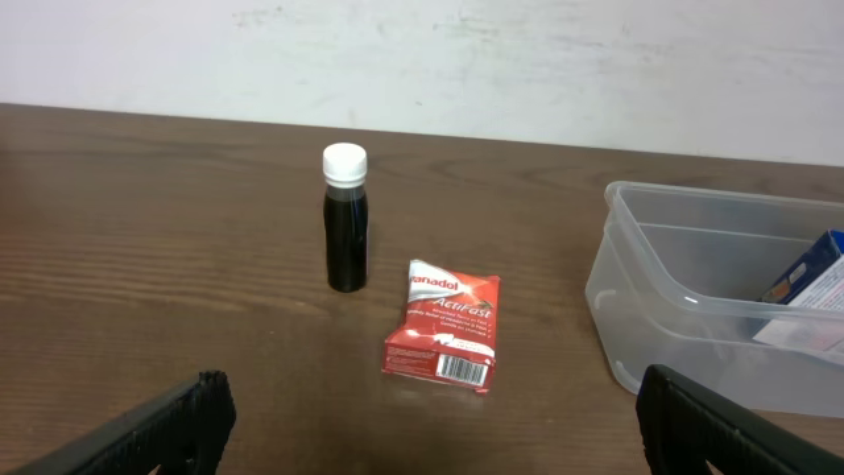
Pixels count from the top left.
Which side should I shove the container at pixel [699, 244] from, right or left, so it slides out of the frame across the more distant side edge? -> right
From the camera's view, to sweep the white cap at pixel [344, 156] away from the gripper, do you sweep to the left? -> yes
